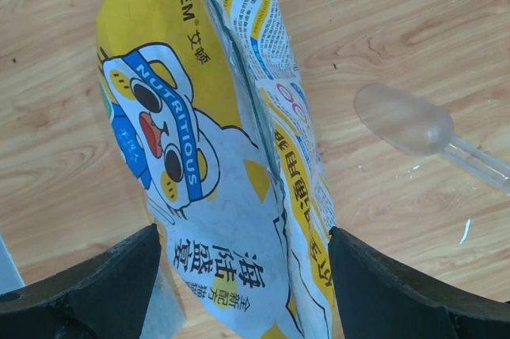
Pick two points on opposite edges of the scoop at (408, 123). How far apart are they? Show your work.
Real span ≈ 20.3 cm
Endpoints: (355, 101), (507, 164)
Span in pixels = sqrt((507 - 355)^2 + (164 - 101)^2) = 165 px
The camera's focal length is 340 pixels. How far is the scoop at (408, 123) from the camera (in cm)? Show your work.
Depth = focal length * real span / span in pixels = 340 * 20.3 / 165 = 41.8 cm
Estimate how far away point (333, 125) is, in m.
0.413
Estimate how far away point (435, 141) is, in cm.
38.9
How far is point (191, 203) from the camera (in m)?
0.214
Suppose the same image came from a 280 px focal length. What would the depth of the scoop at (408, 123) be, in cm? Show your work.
Depth = focal length * real span / span in pixels = 280 * 20.3 / 165 = 34.4 cm
